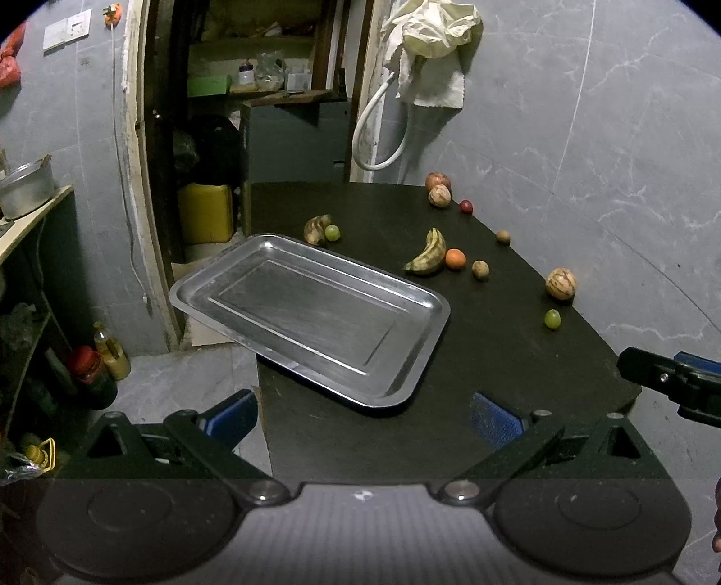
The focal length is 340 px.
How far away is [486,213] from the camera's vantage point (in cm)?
68.3

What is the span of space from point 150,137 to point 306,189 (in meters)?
0.64

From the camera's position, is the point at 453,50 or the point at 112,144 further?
the point at 112,144

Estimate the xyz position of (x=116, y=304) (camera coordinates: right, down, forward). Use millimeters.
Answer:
(-916, -28, 989)

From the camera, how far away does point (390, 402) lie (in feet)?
0.94

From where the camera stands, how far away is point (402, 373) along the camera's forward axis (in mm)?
326

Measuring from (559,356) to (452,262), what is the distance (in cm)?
21.2

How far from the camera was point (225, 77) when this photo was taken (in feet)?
4.98

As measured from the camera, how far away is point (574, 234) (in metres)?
0.47

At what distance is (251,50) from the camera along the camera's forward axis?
1.57 metres

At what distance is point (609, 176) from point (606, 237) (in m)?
0.10

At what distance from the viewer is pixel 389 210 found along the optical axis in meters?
0.66

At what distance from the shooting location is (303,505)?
0.05m

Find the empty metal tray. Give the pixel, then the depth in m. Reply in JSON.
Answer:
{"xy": [216, 288], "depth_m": 0.399}

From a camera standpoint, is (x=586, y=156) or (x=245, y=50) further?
(x=245, y=50)

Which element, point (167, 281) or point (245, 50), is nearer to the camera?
point (167, 281)

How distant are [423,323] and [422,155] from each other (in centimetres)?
70.1

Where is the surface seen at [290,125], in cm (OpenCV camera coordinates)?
(-30.0, -75.6, 118.0)

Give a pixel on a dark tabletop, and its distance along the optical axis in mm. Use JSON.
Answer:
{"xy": [473, 360], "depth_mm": 360}
